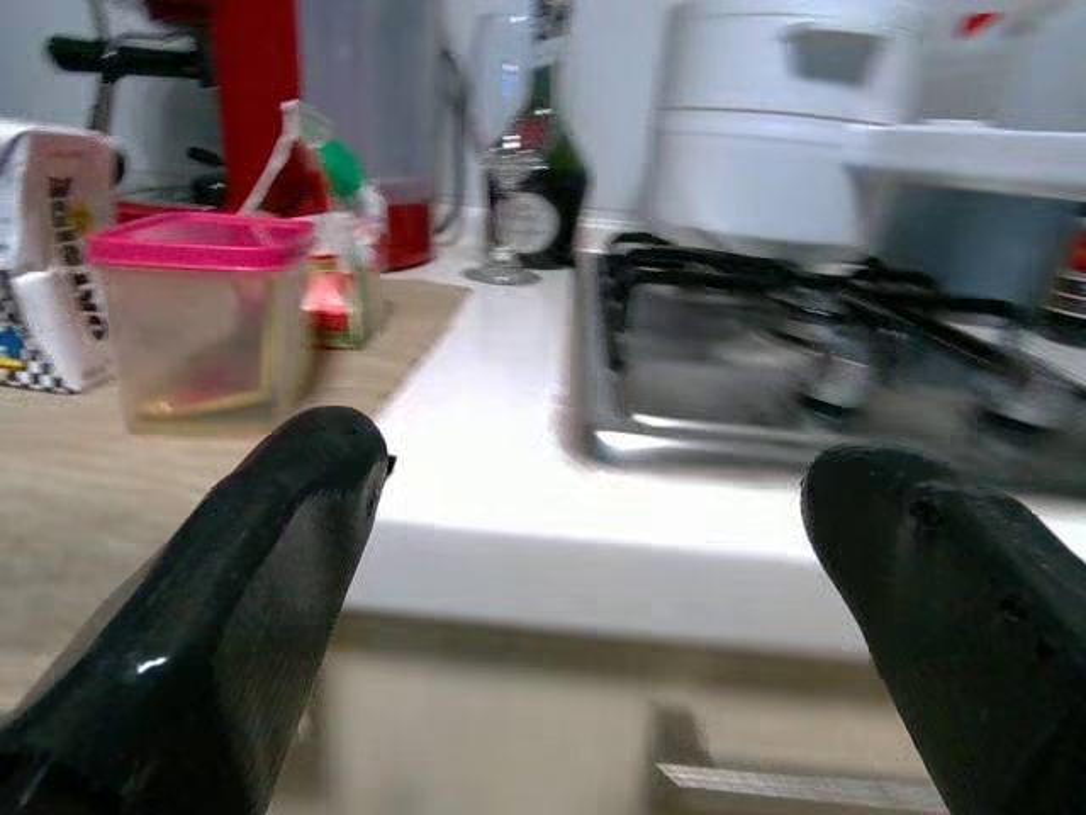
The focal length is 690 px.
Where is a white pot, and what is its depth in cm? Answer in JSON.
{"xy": [805, 58], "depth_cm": 43.1}
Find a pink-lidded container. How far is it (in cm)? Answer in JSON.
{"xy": [206, 287], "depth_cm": 21.9}
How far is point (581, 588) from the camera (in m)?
0.207
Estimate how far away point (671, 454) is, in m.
0.245
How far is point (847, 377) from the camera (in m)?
0.258
